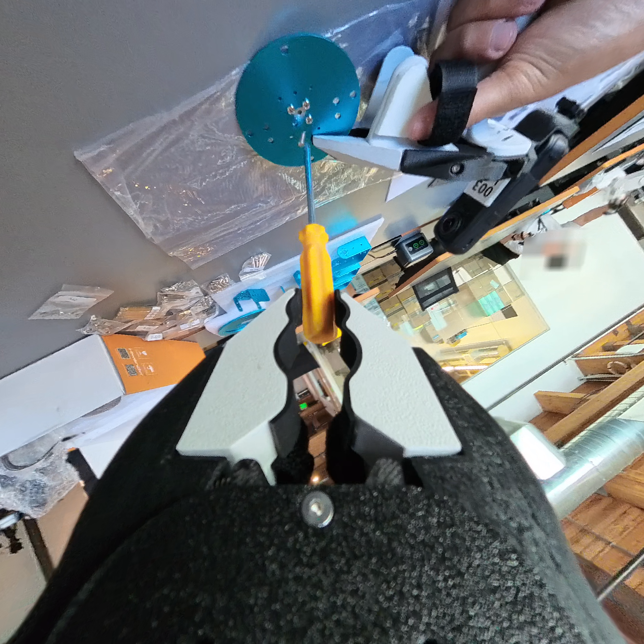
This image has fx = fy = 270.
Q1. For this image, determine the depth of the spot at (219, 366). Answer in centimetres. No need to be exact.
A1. Approximately 9cm.

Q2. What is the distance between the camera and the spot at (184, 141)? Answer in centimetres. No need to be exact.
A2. Roughly 17cm.

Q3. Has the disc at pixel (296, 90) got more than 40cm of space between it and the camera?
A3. no

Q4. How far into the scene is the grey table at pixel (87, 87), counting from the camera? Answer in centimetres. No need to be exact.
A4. About 12cm.

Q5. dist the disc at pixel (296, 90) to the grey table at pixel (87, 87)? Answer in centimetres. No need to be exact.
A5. I'd say 11cm.

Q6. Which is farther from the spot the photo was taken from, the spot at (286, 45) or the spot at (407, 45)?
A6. the spot at (407, 45)

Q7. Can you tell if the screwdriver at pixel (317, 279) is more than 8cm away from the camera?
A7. yes

